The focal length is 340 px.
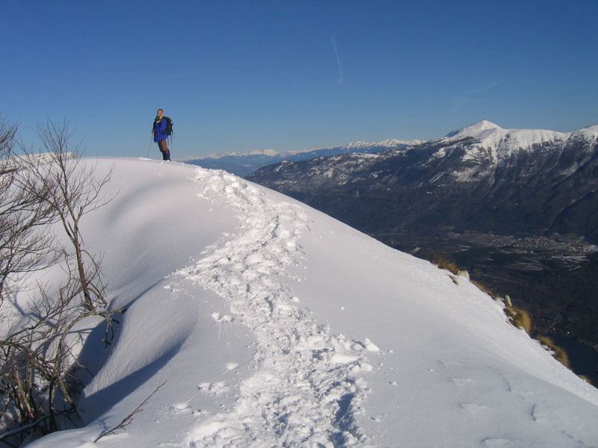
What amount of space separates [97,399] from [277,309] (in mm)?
3144

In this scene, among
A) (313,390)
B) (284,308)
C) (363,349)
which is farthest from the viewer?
(284,308)

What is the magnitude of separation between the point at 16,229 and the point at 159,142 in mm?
8878

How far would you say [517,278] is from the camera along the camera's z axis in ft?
261

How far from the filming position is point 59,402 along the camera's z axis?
6133mm

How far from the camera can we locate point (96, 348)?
22.1 feet

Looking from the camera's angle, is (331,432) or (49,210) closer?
(331,432)

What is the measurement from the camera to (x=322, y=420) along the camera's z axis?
3.96m

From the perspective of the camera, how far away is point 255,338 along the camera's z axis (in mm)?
5684

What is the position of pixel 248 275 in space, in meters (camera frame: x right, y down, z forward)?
(-1.14, 1.16, 7.81)

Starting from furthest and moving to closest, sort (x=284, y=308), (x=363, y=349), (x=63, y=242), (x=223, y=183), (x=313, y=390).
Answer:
(x=223, y=183), (x=63, y=242), (x=284, y=308), (x=363, y=349), (x=313, y=390)

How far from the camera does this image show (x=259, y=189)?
14.2 metres

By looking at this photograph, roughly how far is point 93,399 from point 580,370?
166 ft

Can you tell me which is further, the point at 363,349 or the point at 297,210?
the point at 297,210

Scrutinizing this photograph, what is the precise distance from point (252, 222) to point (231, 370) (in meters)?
6.35

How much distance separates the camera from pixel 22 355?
579 centimetres

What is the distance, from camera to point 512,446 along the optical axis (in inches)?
136

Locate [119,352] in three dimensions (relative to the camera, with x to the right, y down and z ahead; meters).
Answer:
(-3.05, 2.20, 5.87)

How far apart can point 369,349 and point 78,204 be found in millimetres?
10997

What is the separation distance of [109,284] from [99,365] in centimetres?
330

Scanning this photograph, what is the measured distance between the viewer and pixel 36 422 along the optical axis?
4590 millimetres

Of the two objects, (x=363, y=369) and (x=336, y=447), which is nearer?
(x=336, y=447)

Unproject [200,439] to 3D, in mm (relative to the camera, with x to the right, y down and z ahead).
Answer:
(-1006, 2207, 3529)
